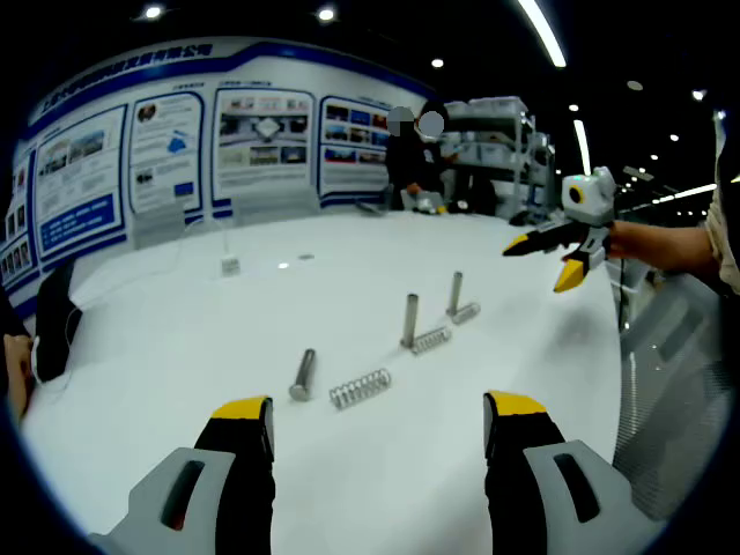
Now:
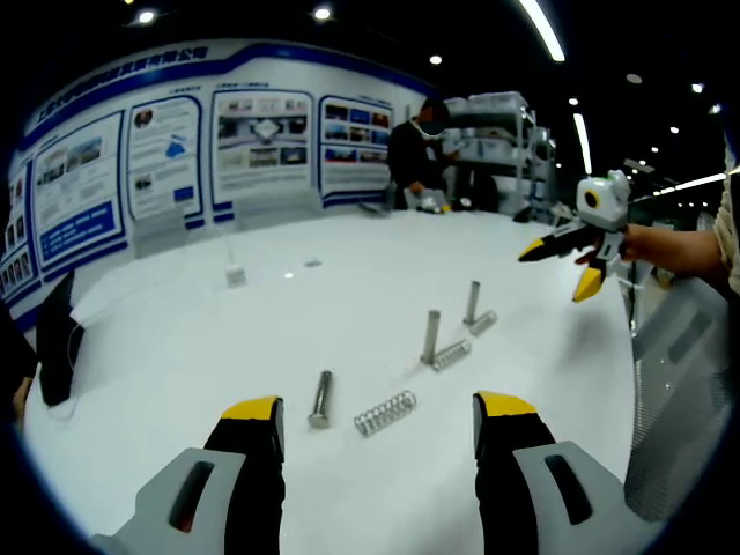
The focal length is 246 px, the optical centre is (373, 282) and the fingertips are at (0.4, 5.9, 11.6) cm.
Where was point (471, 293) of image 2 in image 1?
[453, 284]
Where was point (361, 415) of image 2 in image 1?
[336, 388]
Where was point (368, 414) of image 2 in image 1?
[343, 388]
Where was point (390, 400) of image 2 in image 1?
[366, 377]
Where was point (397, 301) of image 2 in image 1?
[383, 291]
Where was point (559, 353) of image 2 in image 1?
[541, 343]
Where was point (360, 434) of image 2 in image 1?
[334, 406]
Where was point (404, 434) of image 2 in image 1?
[378, 410]
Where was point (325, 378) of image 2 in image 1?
[308, 355]
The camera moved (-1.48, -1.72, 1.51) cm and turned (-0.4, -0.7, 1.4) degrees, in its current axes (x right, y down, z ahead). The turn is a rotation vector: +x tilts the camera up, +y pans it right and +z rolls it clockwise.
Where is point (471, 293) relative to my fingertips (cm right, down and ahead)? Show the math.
Match in image 1: (453, 284)
Lens distortion: too large to triangulate
Depth by eye: about 28.8 cm
Right of the camera: about 12.1 cm
Down from the camera: about 1.3 cm
From the fingertips = (right, down, depth) - fingertips = (12.1, 1.3, 28.8) - (0.4, 5.9, 11.6) = (11.7, -4.6, 17.2) cm
Would closing now pinch that exact spot? no
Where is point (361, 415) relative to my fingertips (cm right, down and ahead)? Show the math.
Match in image 1: (336, 388)
Lens distortion: too large to triangulate
Depth by eye: about 17.0 cm
Right of the camera: about -0.9 cm
Down from the camera: about 10.2 cm
From the fingertips = (right, down, depth) - fingertips = (-0.9, 10.2, 17.0) - (0.4, 5.9, 11.6) = (-1.3, 4.3, 5.4) cm
Would closing now pinch that exact spot? no
